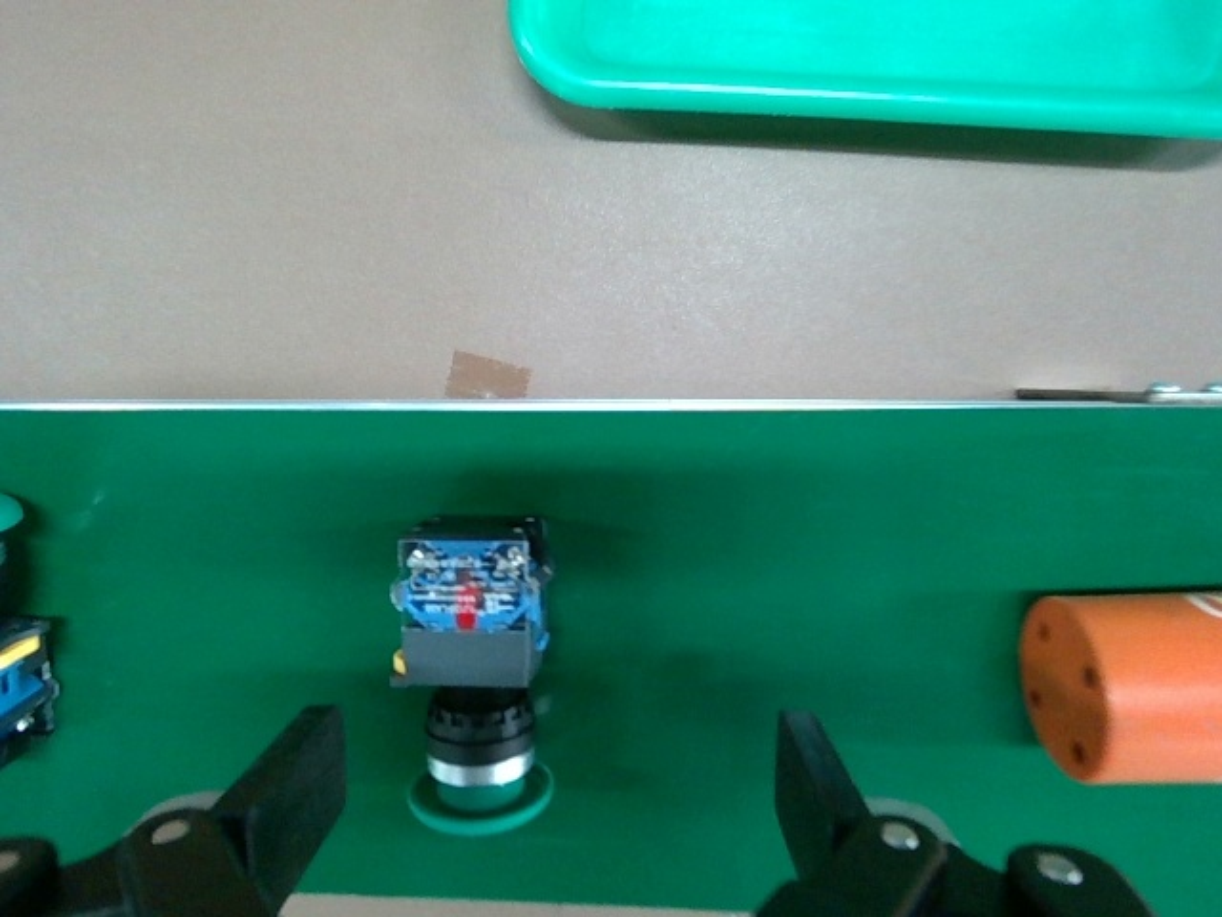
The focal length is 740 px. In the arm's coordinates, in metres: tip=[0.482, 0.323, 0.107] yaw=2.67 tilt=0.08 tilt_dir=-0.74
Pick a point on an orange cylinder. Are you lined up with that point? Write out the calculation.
Orange cylinder: pixel (1121, 669)
Spot straight below the gripper: (587, 659)
Gap right in the image: about 0.128 m
Gap up in the image: about 0.009 m
Image right, in the arm's axes = (cos(yaw), sin(yaw)) = (cos(2.67), sin(2.67)) = (-0.891, 0.454)
Image up, in the arm's axes = (-sin(yaw), cos(yaw)) = (-0.454, -0.891)
Move = gap right * image right + gap up * image up = 0.128 * (-0.891, 0.454) + 0.009 * (-0.454, -0.891) = (-0.118, 0.050) m
Target = tip + move = (0.482, 0.323) + (-0.118, 0.050) = (0.364, 0.373) m
Length of the move = sqrt((-0.118)^2 + 0.050^2) = 0.128 m
Lined up (within 0.02 m)? 0.128 >= 0.02, so no
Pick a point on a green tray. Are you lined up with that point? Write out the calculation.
Green tray: pixel (1054, 65)
Spot straight below the gripper: (587, 659)
Gap right in the image: about 0.153 m
Gap up in the image: about 0.180 m
Image right, in the arm's axes = (cos(yaw), sin(yaw)) = (cos(2.67), sin(2.67)) = (-0.891, 0.454)
Image up, in the arm's axes = (-sin(yaw), cos(yaw)) = (-0.454, -0.891)
Move = gap right * image right + gap up * image up = 0.153 * (-0.891, 0.454) + 0.180 * (-0.454, -0.891) = (-0.218, -0.091) m
Target = tip + move = (0.482, 0.323) + (-0.218, -0.091) = (0.264, 0.232) m
Length of the move = sqrt((-0.218)^2 + (-0.091)^2) = 0.236 m
Lined up (within 0.02 m)? 0.236 >= 0.02, so no
